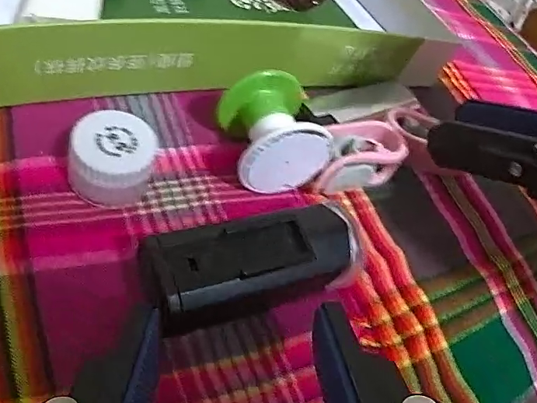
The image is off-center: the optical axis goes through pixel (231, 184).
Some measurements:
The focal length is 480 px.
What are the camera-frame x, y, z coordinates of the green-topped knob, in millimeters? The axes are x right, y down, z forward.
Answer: [10, -31, 165]
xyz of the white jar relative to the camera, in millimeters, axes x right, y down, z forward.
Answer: [-36, -12, 139]
